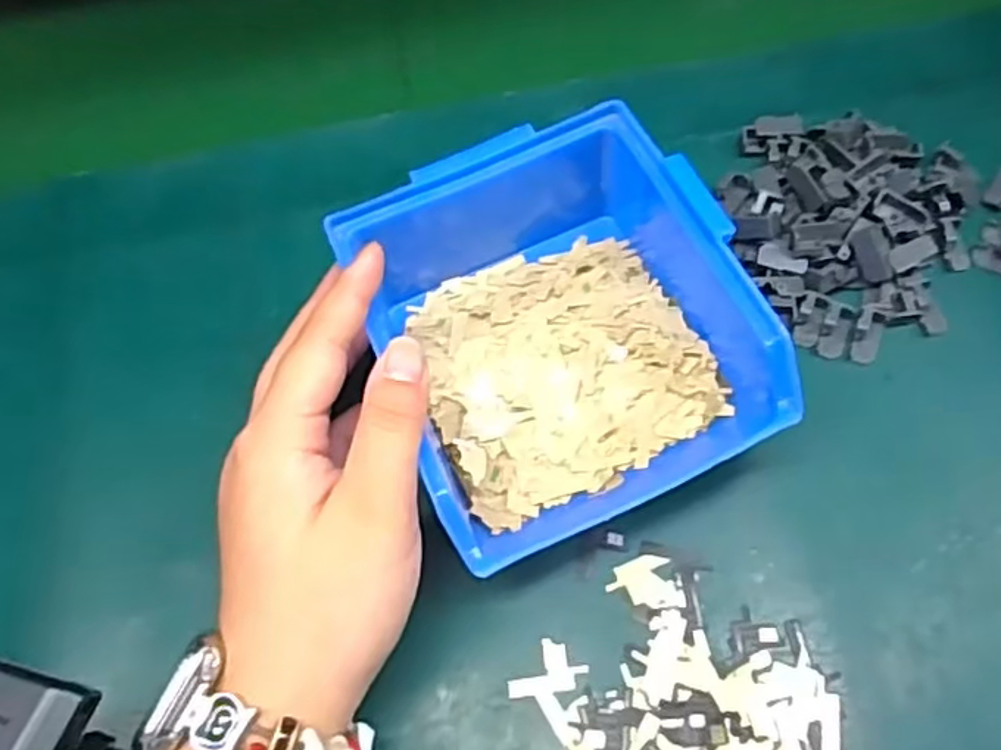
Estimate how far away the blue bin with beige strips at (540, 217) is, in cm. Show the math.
Edge pixels: (480, 144), (646, 503)
Actual span ≈ 14.7 cm
Span in the image = √((646 - 480)² + (503 - 144)²) = 396 px
Focal length ≈ 840 px
Depth = focal length · actual span / span in the image = 840 · 14.7 / 396 = 31.2 cm
